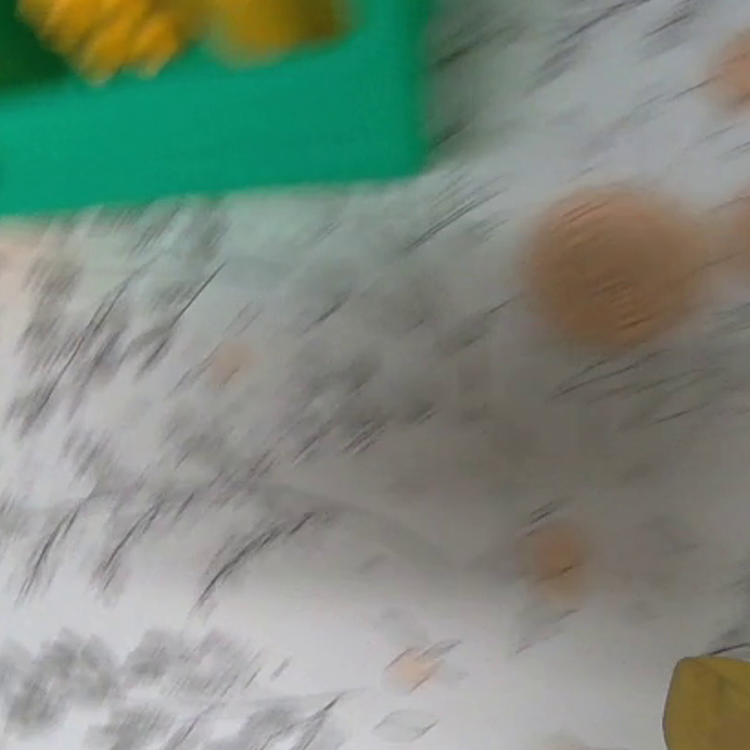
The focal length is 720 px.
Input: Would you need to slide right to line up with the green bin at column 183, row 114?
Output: no
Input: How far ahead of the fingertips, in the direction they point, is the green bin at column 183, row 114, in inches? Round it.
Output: About 4 in.
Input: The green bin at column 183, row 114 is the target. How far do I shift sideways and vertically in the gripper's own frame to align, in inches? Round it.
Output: Left by 1 in, up by 3 in.
